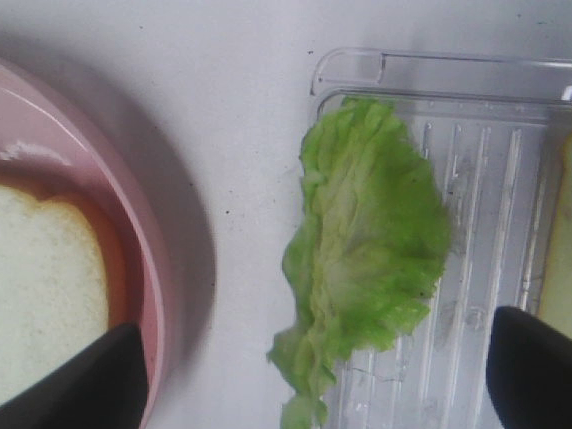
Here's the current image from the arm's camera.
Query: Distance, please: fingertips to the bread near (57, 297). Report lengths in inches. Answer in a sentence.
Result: That's about 5.1 inches.
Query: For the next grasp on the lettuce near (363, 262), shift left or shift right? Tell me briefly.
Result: Hmm, right.
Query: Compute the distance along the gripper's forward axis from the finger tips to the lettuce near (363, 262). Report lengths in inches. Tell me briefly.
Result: 2.9 inches more.
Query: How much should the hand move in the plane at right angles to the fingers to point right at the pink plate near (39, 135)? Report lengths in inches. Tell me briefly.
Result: 4.3 inches left and 1.2 inches up.
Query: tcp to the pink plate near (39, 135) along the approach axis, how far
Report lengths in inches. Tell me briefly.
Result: About 4.3 inches.
